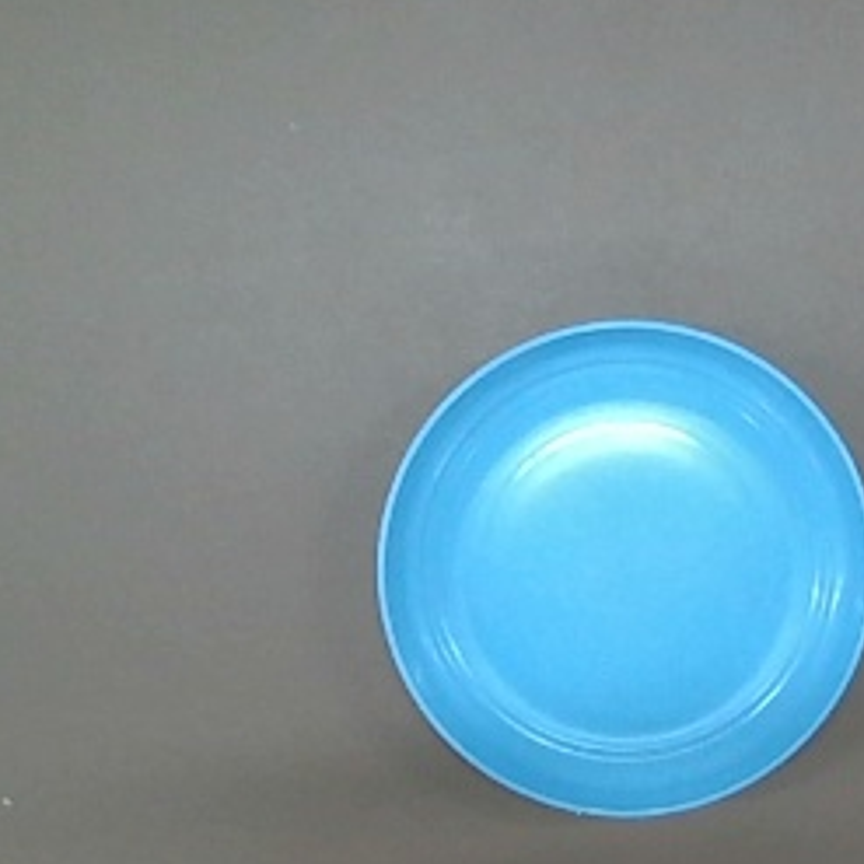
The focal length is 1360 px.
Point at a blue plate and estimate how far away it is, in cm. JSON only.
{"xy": [624, 536], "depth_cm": 55.4}
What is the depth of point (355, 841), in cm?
57.2
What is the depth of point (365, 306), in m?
0.550
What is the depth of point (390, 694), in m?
0.566
